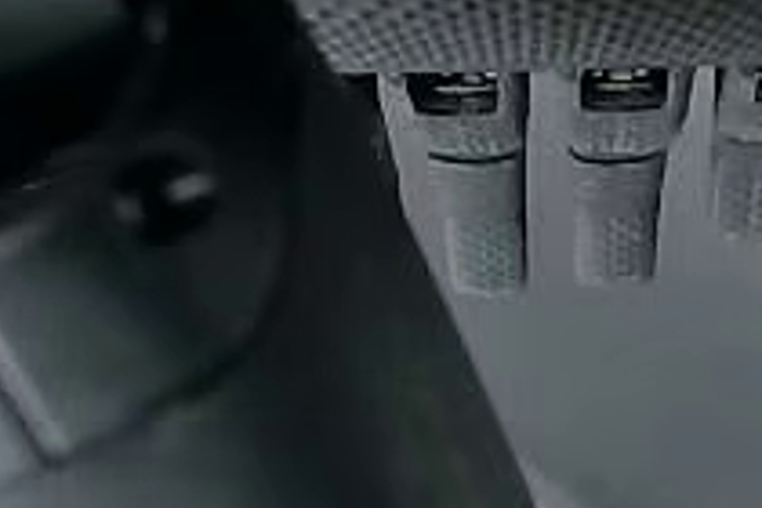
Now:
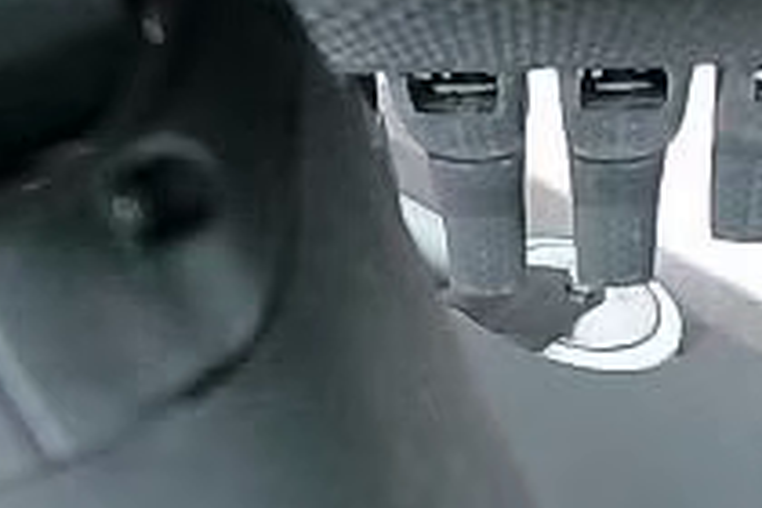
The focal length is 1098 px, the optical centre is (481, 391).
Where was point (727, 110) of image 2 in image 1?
on the gripper
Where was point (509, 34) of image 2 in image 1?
on the gripper
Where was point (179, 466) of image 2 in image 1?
on the gripper
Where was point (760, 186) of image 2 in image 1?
on the gripper
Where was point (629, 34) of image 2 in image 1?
on the gripper
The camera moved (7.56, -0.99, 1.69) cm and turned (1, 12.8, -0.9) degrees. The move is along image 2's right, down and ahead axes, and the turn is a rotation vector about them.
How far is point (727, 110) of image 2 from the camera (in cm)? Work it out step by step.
Match in image 1: it moves with the camera, so can't triangulate
Estimated depth: about 15.9 cm
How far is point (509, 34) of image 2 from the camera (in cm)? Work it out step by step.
Match in image 1: it moves with the camera, so can't triangulate
Estimated depth: about 8.6 cm
